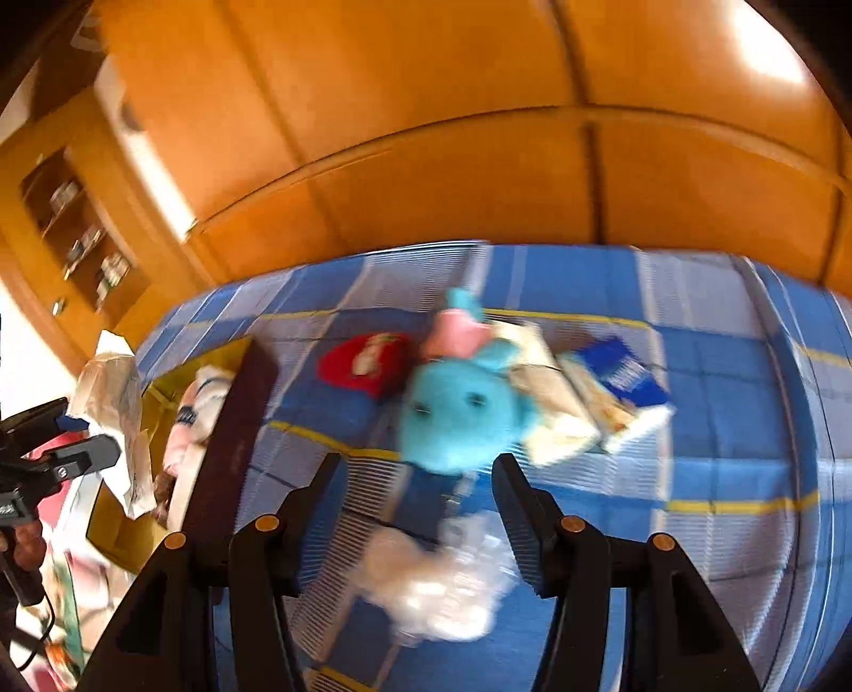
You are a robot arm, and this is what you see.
Input: Which way, right or left in the camera view, would the small packet near (616, 387) need to slide to close the horizontal gap with the teal plush toy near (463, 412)?
(1) right
(2) left
Output: 2
Input: Working leftmost-first in the camera view, which should be grasped before the other, the teal plush toy or the small packet near (616, 387)?
(1) the teal plush toy
(2) the small packet
Output: 1
